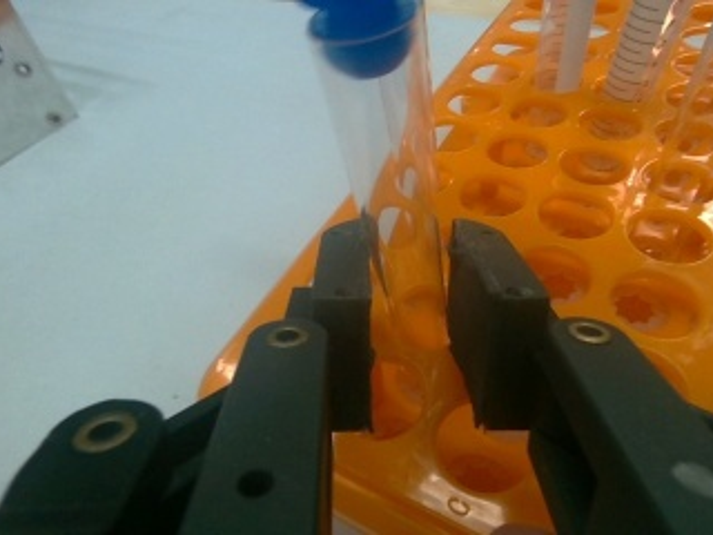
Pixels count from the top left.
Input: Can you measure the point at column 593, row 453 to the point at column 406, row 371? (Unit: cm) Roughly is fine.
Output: 4 centimeters
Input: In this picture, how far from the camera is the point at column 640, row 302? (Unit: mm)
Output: 108 millimeters
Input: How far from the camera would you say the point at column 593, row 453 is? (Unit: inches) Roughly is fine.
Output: 2 inches
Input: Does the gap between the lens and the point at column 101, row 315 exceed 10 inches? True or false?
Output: False
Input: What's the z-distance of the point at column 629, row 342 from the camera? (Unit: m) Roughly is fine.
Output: 0.07 meters
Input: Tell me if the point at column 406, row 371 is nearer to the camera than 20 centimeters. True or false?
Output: True
